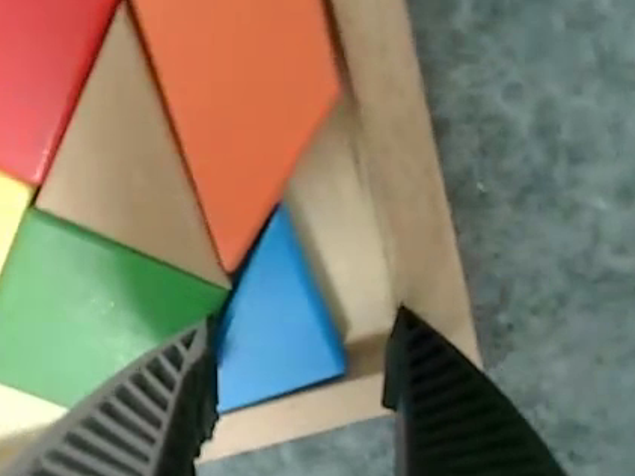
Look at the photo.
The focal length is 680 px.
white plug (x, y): white plug not found
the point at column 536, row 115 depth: 109 millimeters
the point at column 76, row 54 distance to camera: 97 millimeters
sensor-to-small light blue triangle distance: 120 millimeters
